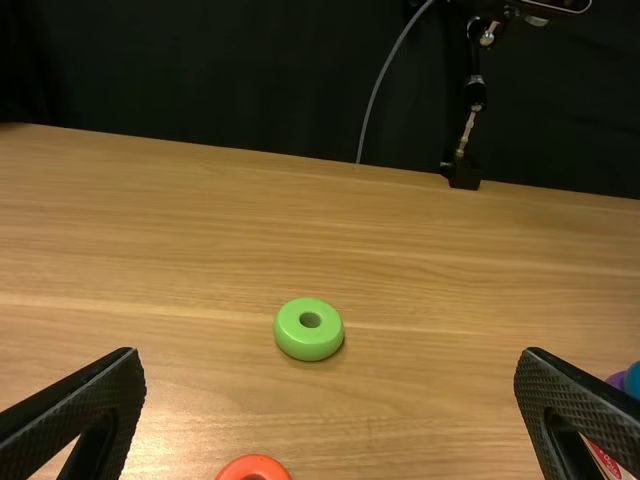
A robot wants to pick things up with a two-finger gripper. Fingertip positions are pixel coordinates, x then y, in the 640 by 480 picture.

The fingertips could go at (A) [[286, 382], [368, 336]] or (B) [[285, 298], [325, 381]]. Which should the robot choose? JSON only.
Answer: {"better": "B", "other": "slips"}

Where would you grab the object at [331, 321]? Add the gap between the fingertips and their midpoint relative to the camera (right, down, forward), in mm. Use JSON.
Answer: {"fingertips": [[259, 326], [355, 344]], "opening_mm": 74, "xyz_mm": [-12, 74, 296]}

